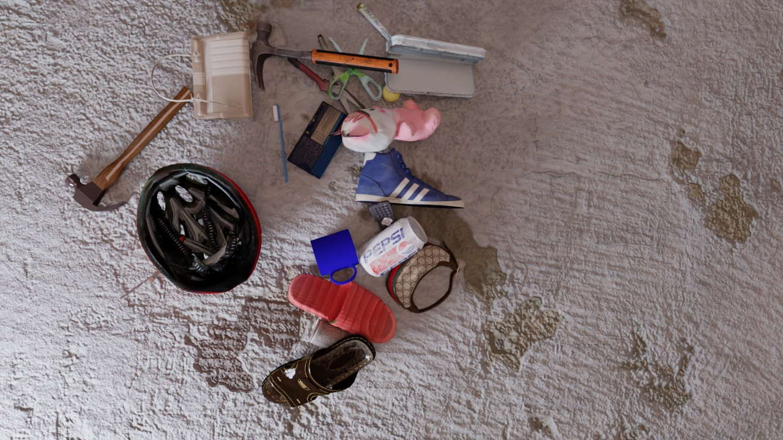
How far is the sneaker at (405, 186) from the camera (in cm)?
120.6
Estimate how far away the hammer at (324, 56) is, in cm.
116.2
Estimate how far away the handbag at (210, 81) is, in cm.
115.5
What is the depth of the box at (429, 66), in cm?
120.0
